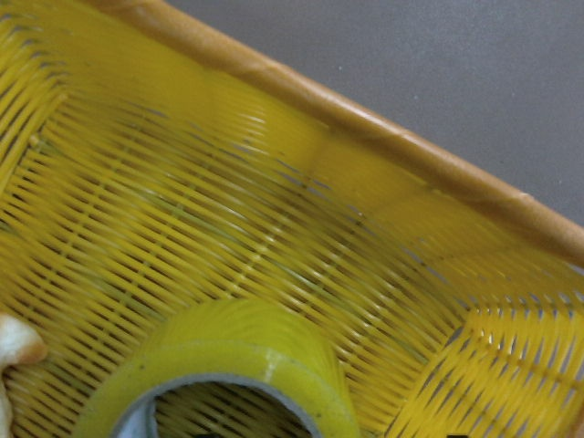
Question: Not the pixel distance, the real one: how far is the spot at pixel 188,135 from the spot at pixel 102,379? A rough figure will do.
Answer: Approx. 120mm

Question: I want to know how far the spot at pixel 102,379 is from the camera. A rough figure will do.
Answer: Approx. 196mm

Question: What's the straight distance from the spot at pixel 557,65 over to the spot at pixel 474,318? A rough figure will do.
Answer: Approx. 126mm

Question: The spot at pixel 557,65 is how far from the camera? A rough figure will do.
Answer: Approx. 199mm

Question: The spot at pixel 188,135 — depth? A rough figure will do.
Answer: Approx. 191mm

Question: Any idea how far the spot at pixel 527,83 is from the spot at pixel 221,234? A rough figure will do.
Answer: Approx. 161mm

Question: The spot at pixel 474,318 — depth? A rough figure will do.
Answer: Approx. 189mm

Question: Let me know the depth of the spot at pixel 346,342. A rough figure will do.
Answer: Approx. 195mm

